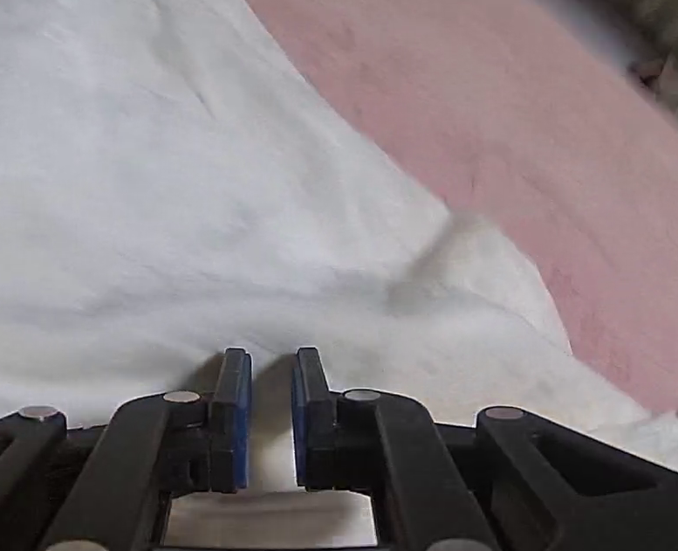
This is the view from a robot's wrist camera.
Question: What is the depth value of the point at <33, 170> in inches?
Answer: 6.0

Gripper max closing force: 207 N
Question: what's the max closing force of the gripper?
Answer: The gripper's max closing force is 207 N.

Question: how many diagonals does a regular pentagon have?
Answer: A regular pentagon has five diagonals.

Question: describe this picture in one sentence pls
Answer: A black gripper with blue-lined jaws is positioned over a rumpled white cloth lying on a pink surface.

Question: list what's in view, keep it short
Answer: white cloth, pink surface, black gripper with blue pads

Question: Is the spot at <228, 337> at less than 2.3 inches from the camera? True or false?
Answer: false

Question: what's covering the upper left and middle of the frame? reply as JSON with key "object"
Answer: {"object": "white cloth"}

